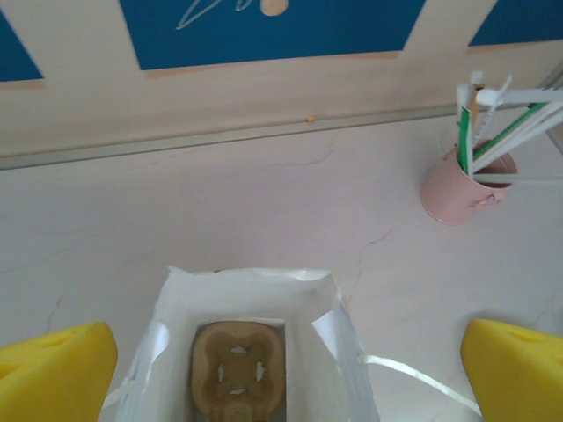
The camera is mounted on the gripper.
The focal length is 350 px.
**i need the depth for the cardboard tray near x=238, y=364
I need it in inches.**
Around 17.2 in.

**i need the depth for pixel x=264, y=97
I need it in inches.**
Around 23.2 in.

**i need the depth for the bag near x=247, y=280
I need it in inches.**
Around 9.7 in.

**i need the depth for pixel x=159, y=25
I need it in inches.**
Around 17.3 in.

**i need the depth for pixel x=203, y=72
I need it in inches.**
Around 20.4 in.

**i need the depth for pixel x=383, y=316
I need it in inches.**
Around 19.3 in.

